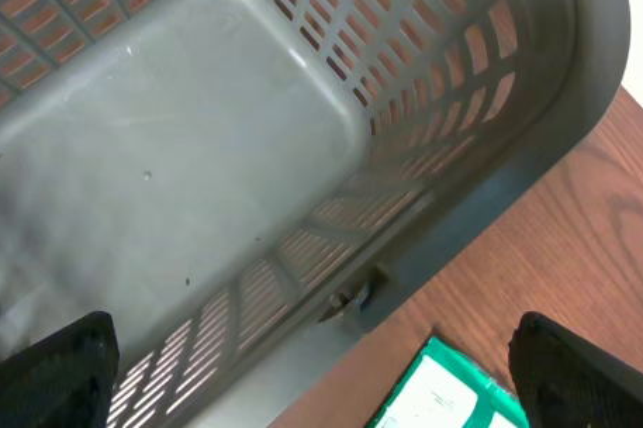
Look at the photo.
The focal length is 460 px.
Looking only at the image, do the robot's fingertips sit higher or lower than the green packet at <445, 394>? Higher.
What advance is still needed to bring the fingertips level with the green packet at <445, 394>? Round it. Approximately 21 cm.
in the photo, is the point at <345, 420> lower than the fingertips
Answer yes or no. Yes.
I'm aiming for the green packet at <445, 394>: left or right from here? Right.
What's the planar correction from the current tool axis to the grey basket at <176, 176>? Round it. Left 12 cm, down 11 cm.
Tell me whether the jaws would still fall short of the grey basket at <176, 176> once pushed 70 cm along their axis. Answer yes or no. No.
